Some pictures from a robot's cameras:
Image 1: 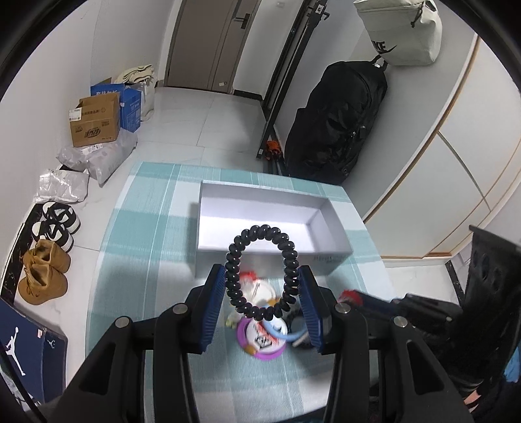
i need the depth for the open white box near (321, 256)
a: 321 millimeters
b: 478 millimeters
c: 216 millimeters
c
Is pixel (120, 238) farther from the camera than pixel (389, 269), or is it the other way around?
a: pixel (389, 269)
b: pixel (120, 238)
a
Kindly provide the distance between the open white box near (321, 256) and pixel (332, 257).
17 millimeters
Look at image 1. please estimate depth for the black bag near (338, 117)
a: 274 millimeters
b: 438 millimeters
b
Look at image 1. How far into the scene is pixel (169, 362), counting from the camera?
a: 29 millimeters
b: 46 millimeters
b
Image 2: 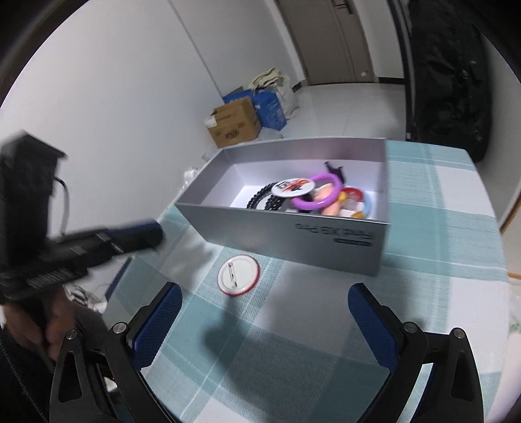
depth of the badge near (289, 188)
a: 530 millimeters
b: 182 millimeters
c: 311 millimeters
b
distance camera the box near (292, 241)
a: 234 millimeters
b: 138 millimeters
b
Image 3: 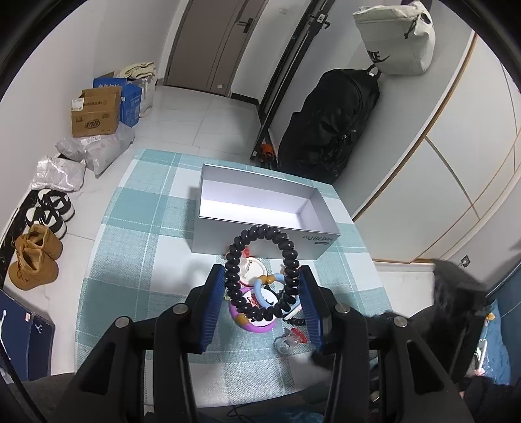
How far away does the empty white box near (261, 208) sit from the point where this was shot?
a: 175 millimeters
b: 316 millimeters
b
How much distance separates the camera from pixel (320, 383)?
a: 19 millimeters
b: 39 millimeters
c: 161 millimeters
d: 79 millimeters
c
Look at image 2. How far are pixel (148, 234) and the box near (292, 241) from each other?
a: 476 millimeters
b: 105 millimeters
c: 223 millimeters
b
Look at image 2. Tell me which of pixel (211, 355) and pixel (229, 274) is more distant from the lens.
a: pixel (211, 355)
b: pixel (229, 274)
b
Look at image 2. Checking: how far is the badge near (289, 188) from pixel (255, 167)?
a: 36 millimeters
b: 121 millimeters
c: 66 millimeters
c
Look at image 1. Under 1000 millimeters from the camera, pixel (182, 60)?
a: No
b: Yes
a
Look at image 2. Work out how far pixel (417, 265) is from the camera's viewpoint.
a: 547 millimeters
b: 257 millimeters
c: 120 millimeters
c
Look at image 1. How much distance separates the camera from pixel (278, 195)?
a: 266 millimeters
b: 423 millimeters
a
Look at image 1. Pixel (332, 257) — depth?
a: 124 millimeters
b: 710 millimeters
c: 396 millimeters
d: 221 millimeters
d
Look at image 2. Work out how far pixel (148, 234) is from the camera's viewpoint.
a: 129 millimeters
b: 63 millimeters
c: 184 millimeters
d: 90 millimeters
a
